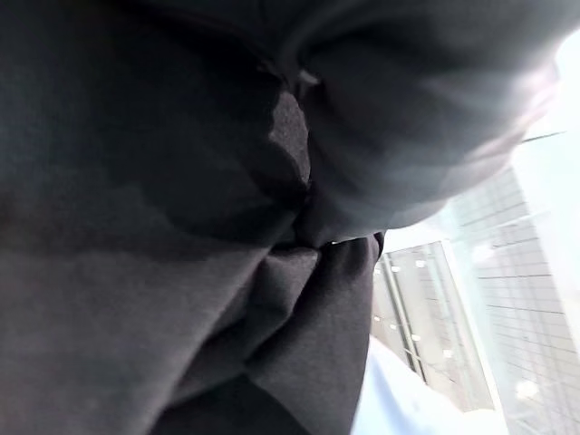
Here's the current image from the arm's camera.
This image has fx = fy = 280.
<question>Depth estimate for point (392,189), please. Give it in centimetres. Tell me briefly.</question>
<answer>Point (392,189) appears at a camera distance of 7.4 centimetres.</answer>
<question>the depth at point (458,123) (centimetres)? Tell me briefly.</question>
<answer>The estimated depth of point (458,123) from the camera is 6.0 centimetres.</answer>
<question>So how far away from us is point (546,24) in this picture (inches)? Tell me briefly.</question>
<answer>In camera coordinates, point (546,24) has a depth of 1.8 inches.</answer>
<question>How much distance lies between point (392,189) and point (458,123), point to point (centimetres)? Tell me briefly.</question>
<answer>Between point (392,189) and point (458,123), the distance is 2.0 centimetres.</answer>
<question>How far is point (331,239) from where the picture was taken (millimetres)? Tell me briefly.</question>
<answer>The z-distance from the camera to point (331,239) is 93 millimetres.</answer>
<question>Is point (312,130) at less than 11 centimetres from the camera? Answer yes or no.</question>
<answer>yes</answer>
